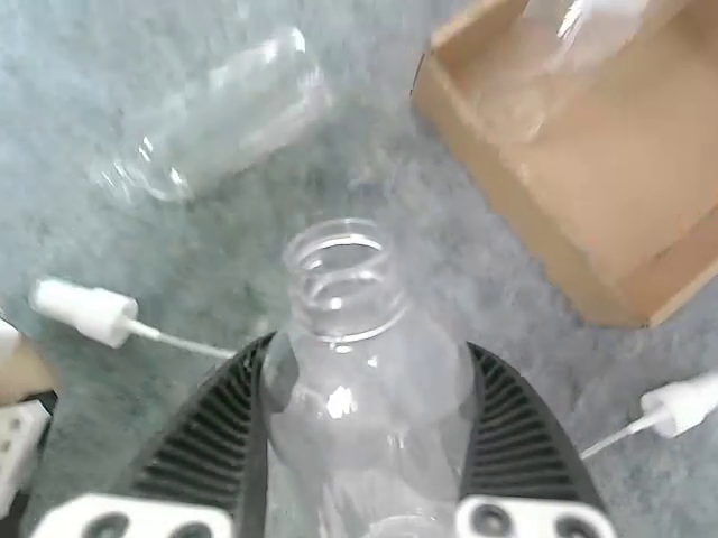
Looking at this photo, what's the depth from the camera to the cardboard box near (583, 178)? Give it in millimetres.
291 mm
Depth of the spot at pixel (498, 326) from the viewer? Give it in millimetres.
276 mm
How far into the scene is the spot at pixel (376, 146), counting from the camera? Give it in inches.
11.2 in
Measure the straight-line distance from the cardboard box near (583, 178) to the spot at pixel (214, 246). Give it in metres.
0.210 m
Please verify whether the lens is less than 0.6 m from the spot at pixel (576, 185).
Yes
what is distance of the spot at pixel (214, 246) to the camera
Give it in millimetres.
269 mm
